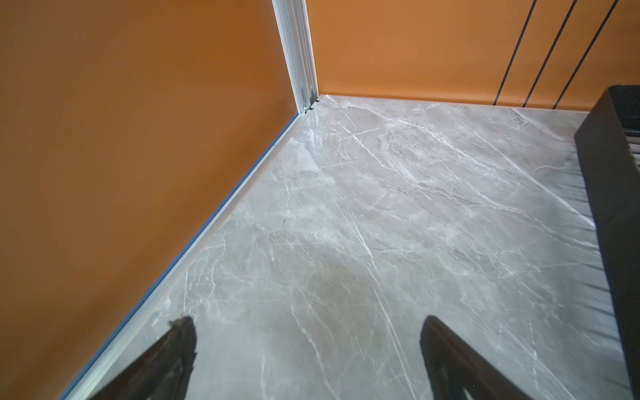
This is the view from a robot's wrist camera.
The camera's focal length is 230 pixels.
Can you tell me which is farther away, the spot at pixel 80,111 or the spot at pixel 150,190?
a. the spot at pixel 80,111 b. the spot at pixel 150,190
b
The spot at pixel 341,102 — depth?
a. 82 centimeters b. 12 centimeters c. 23 centimeters d. 44 centimeters
d
How far do you reckon the spot at pixel 158,311 is from the spot at pixel 341,102?
a. 23 centimeters b. 127 centimeters c. 72 centimeters d. 40 centimeters
d
Need depth of the spot at pixel 158,311 from the camera.
a. 24 centimeters b. 212 centimeters c. 102 centimeters d. 49 centimeters
a
How far does the spot at pixel 493,351 sit from the spot at pixel 80,111?
a. 20 centimeters b. 39 centimeters
b
